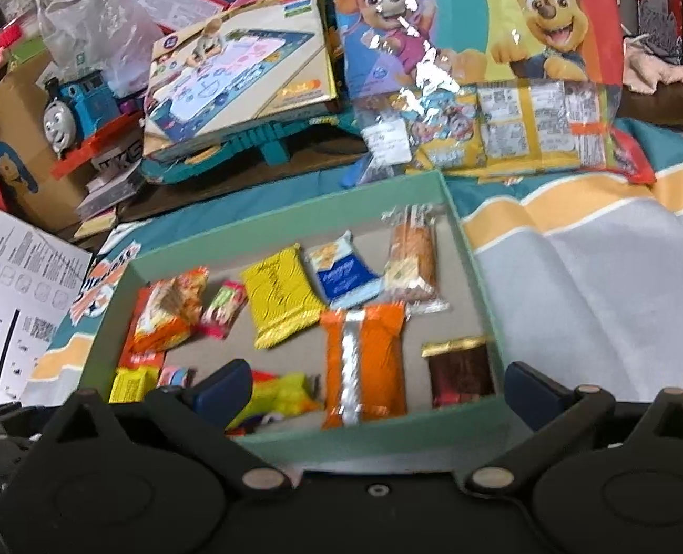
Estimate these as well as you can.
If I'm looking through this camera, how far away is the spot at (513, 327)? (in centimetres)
27.7 cm
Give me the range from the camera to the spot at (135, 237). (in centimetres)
60.0 cm
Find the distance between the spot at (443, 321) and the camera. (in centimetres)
30.4 cm
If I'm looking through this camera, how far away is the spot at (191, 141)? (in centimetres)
52.7 cm
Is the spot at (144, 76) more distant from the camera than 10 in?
yes
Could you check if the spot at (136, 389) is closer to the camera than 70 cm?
yes
